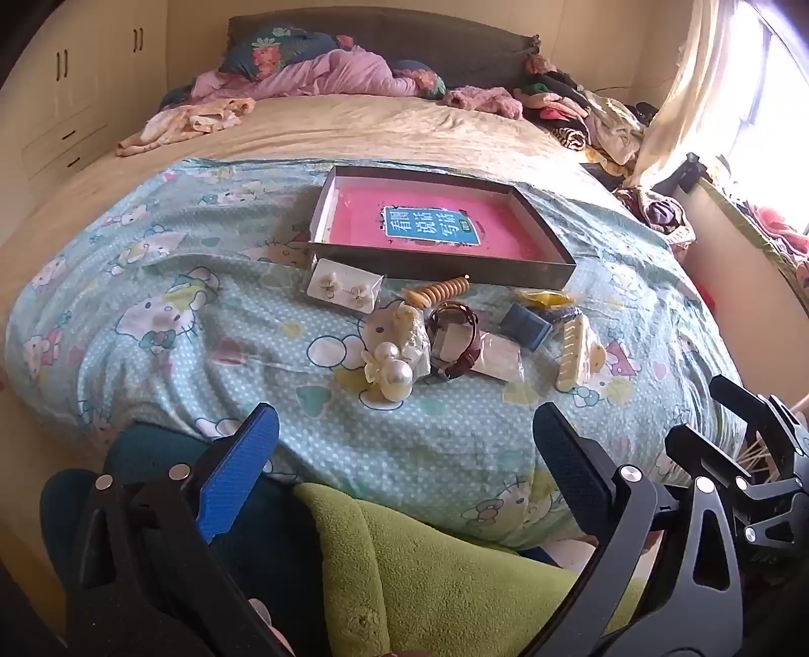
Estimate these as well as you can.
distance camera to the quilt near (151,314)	0.24 meters
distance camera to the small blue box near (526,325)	0.28 meters
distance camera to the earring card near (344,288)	0.28 meters
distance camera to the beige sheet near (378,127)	0.75 meters
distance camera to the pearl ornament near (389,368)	0.23 meters
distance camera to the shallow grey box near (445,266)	0.31 meters
